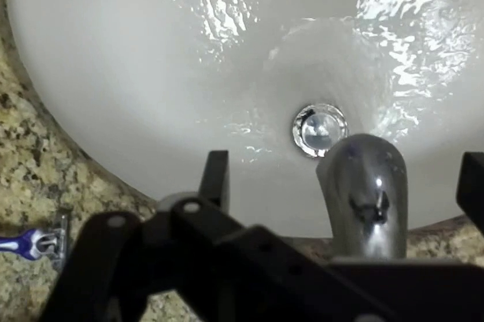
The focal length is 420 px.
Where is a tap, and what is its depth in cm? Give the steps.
Position in the image: (361, 168)
Edge pixels: (324, 196), (407, 196)
Apparent span = 407 - 324 = 83 px
True span ≈ 3.7 cm
Distance from the camera = focal length * true span / apparent span = 420 * 3.7 / 83 = 18.7 cm
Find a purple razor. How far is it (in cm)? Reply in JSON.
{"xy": [40, 243], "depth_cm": 25.4}
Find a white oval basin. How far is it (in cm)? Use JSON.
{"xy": [163, 34], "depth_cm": 26.6}
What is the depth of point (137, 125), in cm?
27.2
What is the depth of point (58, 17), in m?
0.267
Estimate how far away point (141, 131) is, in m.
0.273
